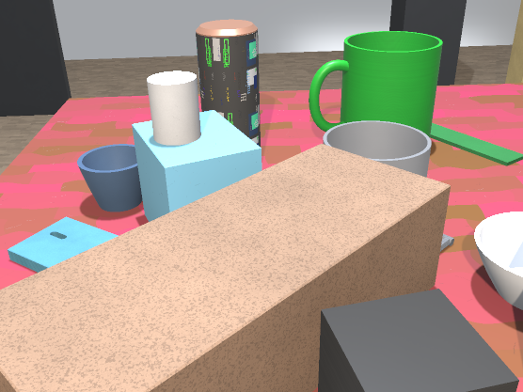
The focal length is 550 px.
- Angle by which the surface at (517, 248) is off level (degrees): 60
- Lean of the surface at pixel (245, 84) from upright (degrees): 0
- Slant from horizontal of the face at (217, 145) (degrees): 0
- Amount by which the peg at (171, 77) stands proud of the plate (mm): 42
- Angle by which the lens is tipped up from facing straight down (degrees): 62
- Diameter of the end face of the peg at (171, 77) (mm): 34
